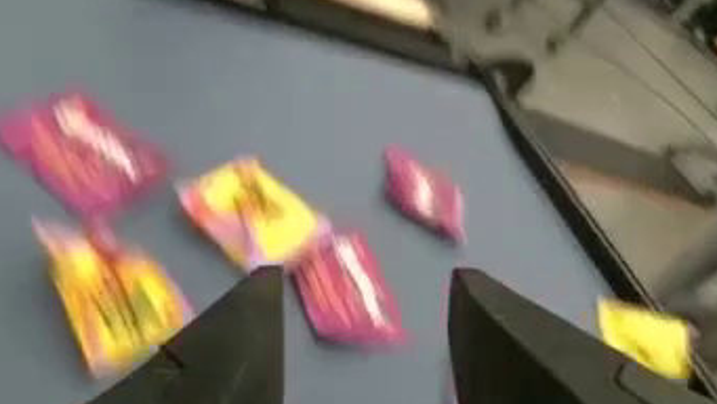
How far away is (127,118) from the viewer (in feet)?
1.409

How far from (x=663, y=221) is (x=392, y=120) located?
2873mm

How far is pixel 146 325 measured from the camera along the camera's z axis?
31.7cm

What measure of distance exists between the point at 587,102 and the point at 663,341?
3.434 m

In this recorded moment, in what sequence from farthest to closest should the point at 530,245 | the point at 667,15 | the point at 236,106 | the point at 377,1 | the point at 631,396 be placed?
the point at 667,15
the point at 377,1
the point at 530,245
the point at 236,106
the point at 631,396

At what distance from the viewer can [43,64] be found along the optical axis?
16.61 inches

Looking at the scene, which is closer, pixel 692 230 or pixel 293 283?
pixel 293 283

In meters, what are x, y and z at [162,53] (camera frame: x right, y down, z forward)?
(-0.147, -0.112, 0.498)

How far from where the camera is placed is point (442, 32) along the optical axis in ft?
2.625

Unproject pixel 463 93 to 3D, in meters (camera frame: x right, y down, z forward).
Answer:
(0.111, -0.117, 0.737)

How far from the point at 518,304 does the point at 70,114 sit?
37.1 centimetres

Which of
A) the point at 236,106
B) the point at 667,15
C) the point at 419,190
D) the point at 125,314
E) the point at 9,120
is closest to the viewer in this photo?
the point at 125,314

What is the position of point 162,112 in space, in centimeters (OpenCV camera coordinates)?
(-13.3, -6.1, 45.3)

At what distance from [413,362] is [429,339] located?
0.028m

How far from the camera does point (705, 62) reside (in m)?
4.966

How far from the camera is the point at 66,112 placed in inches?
15.72

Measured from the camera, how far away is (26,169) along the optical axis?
35.8 cm

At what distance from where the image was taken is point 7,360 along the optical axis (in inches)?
11.16

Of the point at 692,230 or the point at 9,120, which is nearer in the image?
the point at 9,120

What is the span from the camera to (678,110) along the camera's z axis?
14.806 feet

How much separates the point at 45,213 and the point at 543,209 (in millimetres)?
456

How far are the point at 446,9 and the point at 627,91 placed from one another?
4.489ft
